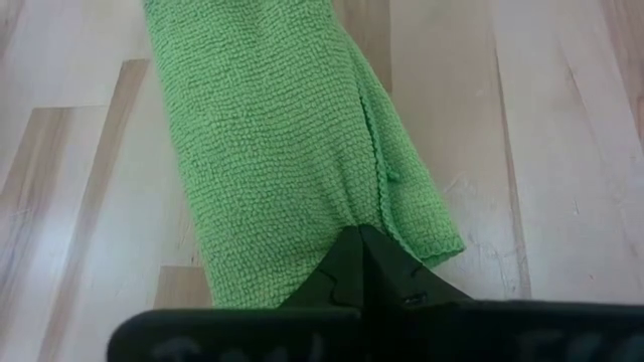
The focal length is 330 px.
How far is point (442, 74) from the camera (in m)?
0.131
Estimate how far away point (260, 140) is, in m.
0.113
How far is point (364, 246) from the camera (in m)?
0.088
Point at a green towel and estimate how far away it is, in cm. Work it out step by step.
Pixel: (300, 165)
Endpoints: (179, 161), (393, 107)
Span in pixels = √((393 - 179)² + (161 - 107)²) = 221 px
Actual span ≈ 7.9 cm
Depth = focal length × actual span / span in pixels = 330 × 7.9 / 221 = 11.8 cm
